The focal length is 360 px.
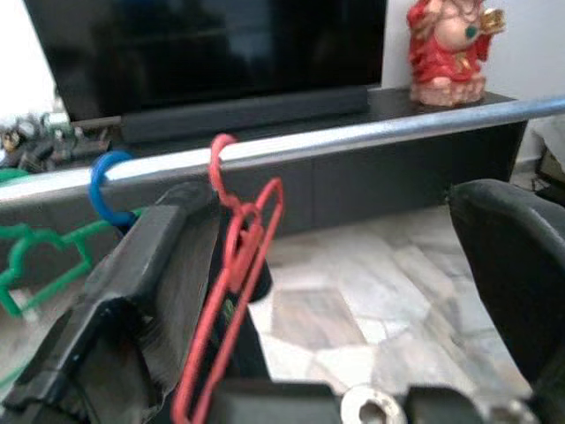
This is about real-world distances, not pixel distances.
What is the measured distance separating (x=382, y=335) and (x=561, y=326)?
3.708 ft

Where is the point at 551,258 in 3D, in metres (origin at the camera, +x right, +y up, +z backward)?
(0.047, -0.009, -0.063)

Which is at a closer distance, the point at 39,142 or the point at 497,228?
the point at 497,228

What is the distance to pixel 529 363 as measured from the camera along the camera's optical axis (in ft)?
0.228

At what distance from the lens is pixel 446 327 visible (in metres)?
1.106

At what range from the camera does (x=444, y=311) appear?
3.809 ft

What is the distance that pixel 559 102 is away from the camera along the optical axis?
0.358 metres

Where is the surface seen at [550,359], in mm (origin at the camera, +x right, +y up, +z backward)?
(48, -27, -64)

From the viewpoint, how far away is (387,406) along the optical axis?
0.062 m

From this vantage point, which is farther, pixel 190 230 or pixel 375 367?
pixel 375 367

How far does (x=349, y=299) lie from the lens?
48.20 inches

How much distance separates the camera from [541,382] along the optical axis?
0.063 metres

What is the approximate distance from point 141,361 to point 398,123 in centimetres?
29.1

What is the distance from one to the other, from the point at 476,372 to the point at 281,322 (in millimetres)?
567

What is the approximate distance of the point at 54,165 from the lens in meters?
1.008

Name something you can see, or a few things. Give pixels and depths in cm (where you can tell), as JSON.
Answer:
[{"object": "red hanger", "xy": [233, 309]}, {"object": "red figurine", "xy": [450, 40], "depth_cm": 110.2}]

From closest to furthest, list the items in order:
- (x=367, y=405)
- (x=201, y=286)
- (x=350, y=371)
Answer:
(x=367, y=405) → (x=201, y=286) → (x=350, y=371)

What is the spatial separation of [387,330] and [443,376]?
0.201 meters
